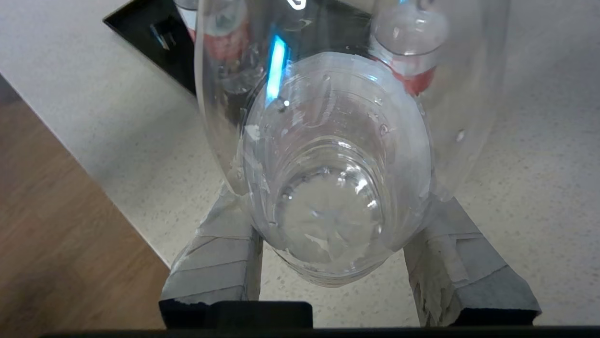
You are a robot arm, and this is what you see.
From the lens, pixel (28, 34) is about 16.1 in away.
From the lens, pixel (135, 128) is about 14.0 in away.
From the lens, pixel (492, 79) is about 13.2 in away.
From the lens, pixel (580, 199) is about 10.4 in away.
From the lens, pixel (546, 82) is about 12.8 in away.
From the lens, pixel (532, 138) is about 11.6 in away.
